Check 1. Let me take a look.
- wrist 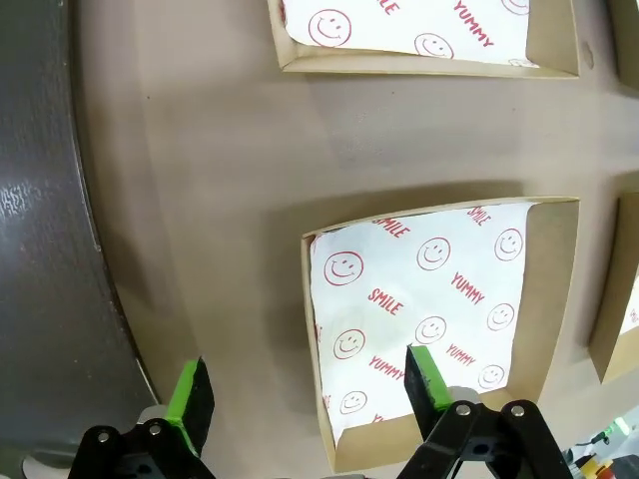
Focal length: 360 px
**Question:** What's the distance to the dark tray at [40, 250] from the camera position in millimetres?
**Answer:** 141

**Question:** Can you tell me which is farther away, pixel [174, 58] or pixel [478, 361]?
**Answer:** pixel [478, 361]

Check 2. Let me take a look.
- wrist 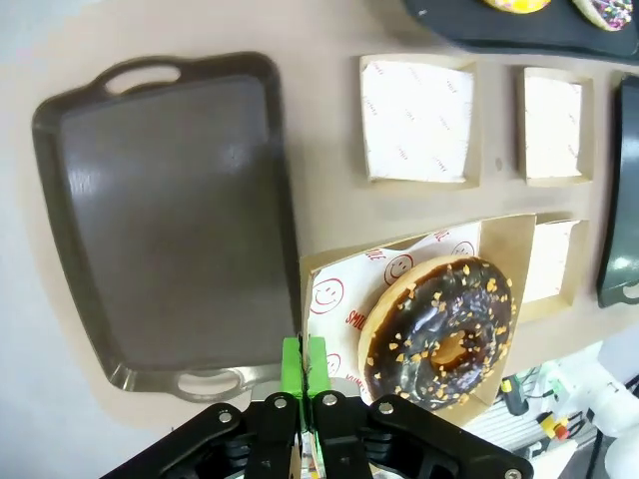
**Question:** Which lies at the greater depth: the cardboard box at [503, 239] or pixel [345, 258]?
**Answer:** cardboard box at [503, 239]

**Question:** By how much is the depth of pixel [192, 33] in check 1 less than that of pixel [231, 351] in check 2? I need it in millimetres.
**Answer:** 315

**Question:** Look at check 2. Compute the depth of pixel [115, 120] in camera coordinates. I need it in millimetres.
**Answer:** 330

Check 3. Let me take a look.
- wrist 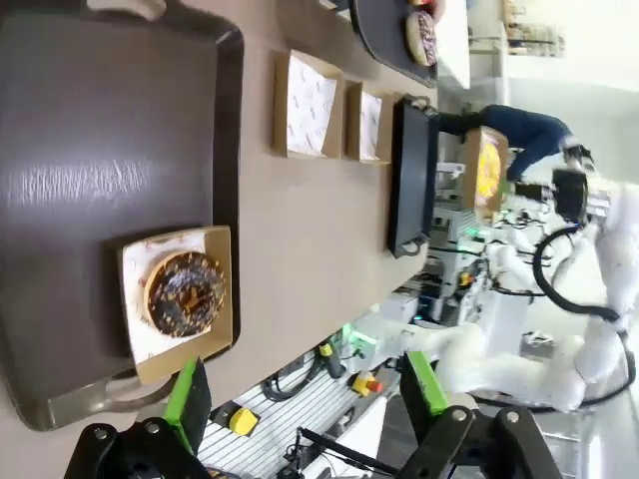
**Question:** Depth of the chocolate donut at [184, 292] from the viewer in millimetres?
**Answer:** 340

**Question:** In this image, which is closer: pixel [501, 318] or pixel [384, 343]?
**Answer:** pixel [384, 343]

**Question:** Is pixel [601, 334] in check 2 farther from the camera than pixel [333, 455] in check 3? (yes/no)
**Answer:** no

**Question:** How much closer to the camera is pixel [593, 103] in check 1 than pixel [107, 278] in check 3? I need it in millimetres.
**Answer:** 150

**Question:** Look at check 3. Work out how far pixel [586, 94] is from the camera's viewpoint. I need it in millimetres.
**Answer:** 3069

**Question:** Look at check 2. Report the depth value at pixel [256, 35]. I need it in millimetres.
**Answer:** 320

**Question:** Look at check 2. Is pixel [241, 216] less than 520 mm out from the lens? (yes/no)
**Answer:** yes

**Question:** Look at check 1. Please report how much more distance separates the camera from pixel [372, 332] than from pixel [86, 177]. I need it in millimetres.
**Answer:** 42

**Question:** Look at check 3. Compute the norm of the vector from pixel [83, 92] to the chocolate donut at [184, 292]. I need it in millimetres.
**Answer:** 215

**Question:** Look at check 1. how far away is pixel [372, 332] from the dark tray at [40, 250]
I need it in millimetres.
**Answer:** 174

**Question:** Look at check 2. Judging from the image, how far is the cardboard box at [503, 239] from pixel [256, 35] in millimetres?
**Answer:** 304

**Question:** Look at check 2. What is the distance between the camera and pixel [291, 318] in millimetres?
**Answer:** 431

